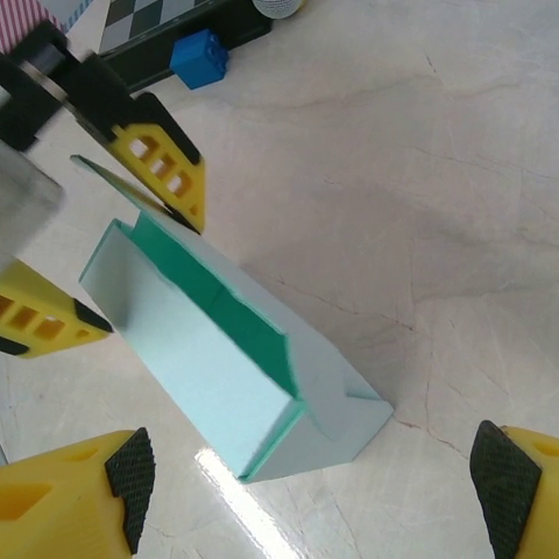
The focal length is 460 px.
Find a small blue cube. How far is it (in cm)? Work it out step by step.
Position in the image: (197, 56)
Endpoints: (172, 70), (226, 49)
Size in the image = √((226 - 172)² + (70 - 49)²) = 58 px
Real size ≈ 5.4 cm
Depth = focal length · real size / size in the image = 460 · 5.4 / 58 = 42.8 cm
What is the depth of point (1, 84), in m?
0.155
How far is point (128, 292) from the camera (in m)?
0.220
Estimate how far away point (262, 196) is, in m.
0.355
